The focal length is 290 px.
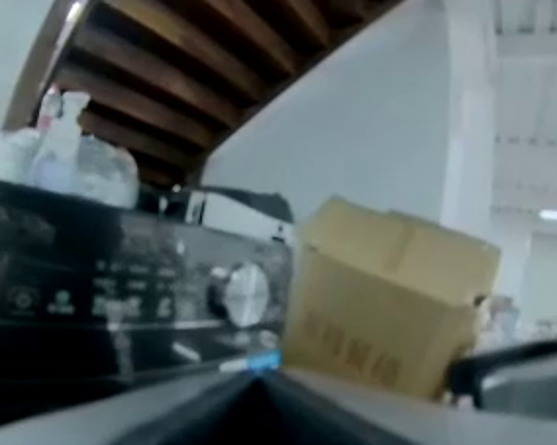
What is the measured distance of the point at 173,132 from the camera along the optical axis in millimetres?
1884

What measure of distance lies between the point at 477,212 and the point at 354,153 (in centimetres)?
113.0

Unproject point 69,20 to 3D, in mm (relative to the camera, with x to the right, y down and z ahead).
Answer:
(-1180, -1181, 1260)

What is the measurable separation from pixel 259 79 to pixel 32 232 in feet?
6.288

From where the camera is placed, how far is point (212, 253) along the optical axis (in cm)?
26.9

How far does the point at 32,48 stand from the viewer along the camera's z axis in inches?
47.53

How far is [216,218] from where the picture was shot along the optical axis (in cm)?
130.5

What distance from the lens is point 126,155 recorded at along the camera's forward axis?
3.340 feet

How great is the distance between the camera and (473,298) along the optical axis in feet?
2.073

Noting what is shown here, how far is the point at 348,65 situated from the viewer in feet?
5.562

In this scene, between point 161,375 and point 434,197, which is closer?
point 161,375

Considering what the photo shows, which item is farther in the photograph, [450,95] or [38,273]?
[450,95]

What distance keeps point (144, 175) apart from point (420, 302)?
209.2 centimetres

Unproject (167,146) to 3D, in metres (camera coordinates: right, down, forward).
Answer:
(-0.826, -0.579, 2.077)

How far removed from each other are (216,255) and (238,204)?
1.008 metres

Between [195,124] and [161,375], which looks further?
[195,124]

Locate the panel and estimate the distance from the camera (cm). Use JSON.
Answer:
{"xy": [77, 273], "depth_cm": 17.7}

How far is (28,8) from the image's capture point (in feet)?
5.269
